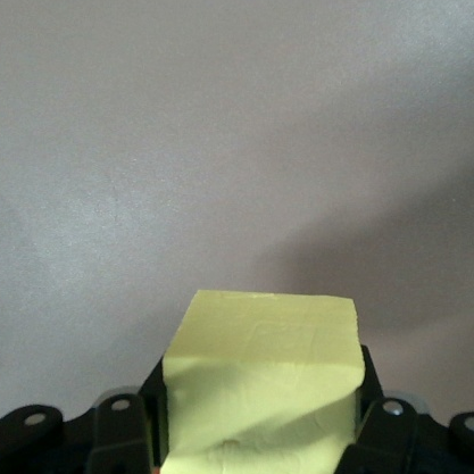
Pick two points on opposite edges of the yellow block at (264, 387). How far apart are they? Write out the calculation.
Physical size ≈ 5.4 cm
Endpoints: (165, 385), (355, 389)
Size in the image = √((355 - 165)² + (389 - 385)²) = 190 px
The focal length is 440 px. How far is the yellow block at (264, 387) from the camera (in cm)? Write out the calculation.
Distance from the camera = focal length · physical size / size in the image = 440 · 5.4 / 190 = 12.5 cm
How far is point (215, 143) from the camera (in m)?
0.25
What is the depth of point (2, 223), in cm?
24.9
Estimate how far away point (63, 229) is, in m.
0.25
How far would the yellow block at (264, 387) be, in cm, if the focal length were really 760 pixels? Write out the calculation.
Distance from the camera = focal length · physical size / size in the image = 760 · 5.4 / 190 = 21.6 cm
